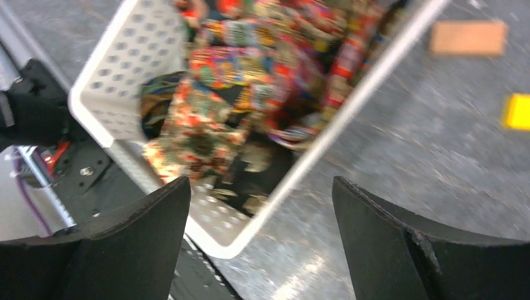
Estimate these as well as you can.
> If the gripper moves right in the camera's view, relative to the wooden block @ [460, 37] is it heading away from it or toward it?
Toward it
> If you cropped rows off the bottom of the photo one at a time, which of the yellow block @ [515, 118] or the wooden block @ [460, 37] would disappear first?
The yellow block
